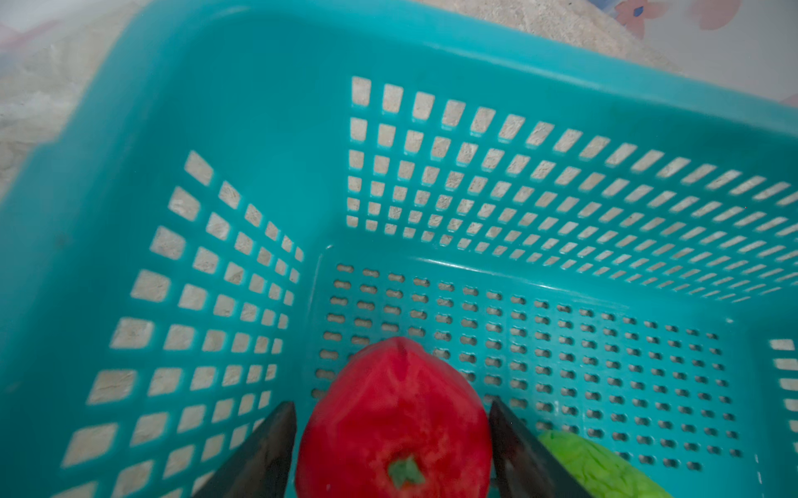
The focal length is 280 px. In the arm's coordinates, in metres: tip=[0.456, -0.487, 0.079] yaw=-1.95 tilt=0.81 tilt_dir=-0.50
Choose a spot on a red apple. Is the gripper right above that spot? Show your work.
Red apple: at (394, 426)
Going straight down, the gripper lands at: (393, 411)
Gap right in the image ~ -0.002 m
Gap up in the image ~ -0.001 m
Image right, in the arm's axes = (cos(yaw), sin(yaw)) = (cos(-1.95), sin(-1.95)) = (-0.370, -0.929)
Image up, in the arm's axes = (-sin(yaw), cos(yaw)) = (0.929, -0.370)
Move = gap right * image right + gap up * image up = -0.002 * (-0.370, -0.929) + (-0.001) * (0.929, -0.370) = (0.000, 0.002) m
Goal = tip + move = (0.456, -0.487) + (0.000, 0.002) = (0.456, -0.485) m
Length of the move = sqrt(0.000**2 + 0.002**2) = 0.002 m
Lined up (within 0.02 m)? 0.002 < 0.02, so yes
